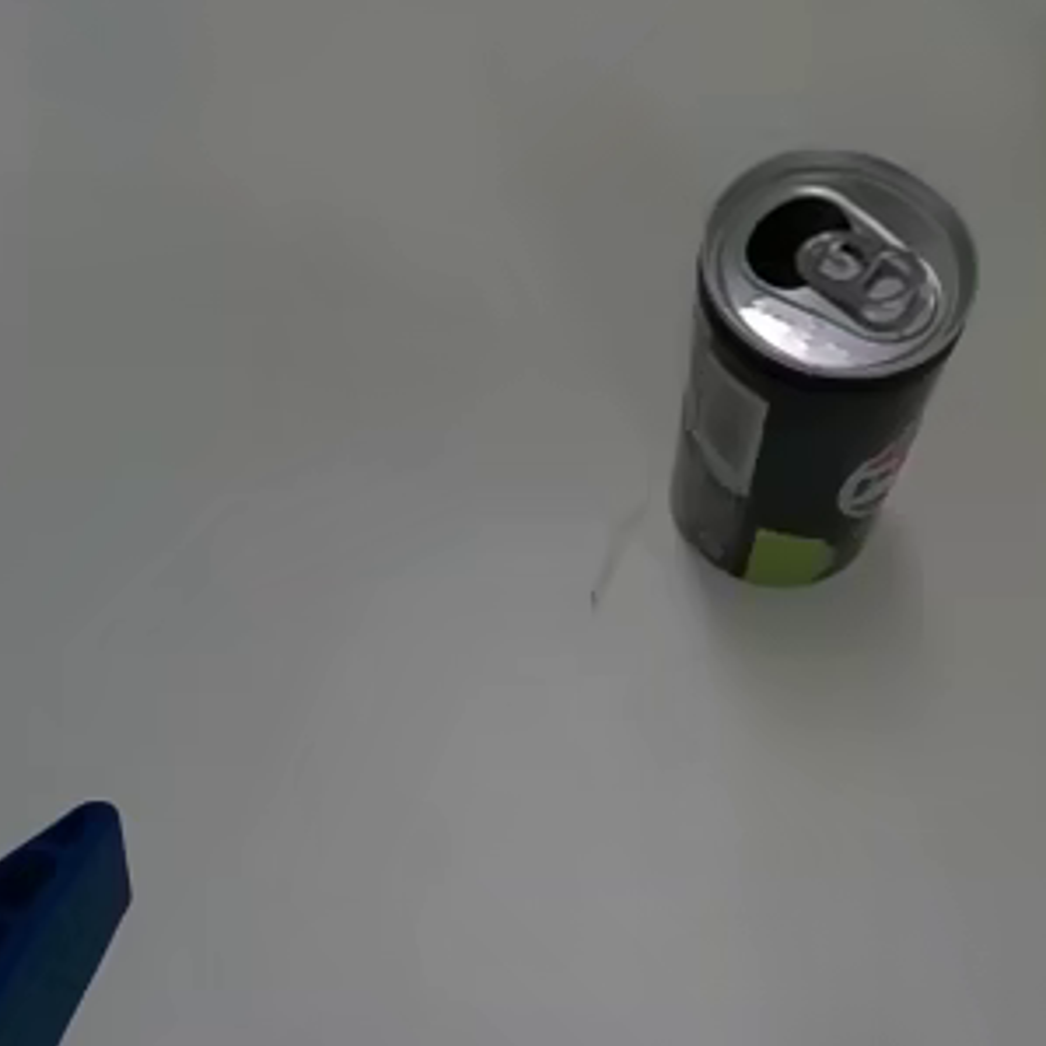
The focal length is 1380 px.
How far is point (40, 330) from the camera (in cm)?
34.2
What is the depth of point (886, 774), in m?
0.309
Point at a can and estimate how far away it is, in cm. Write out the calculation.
Location: (820, 316)
Endpoints: (694, 330), (920, 405)
Span in pixels = √((920 - 694)² + (405 - 330)²) = 238 px
Actual span ≈ 4.5 cm
Depth = focal length · actual span / span in pixels = 1380 · 4.5 / 238 = 26.1 cm
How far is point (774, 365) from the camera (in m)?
0.249
